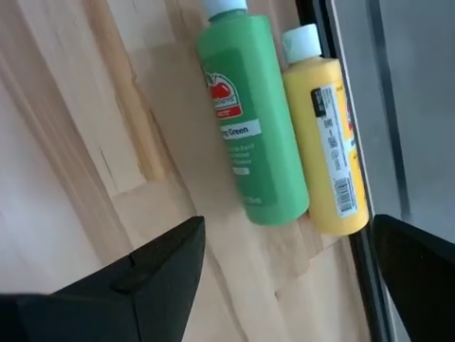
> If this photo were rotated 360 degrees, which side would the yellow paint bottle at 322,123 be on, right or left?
Right.
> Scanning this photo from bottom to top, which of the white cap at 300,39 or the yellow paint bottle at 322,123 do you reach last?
The white cap.
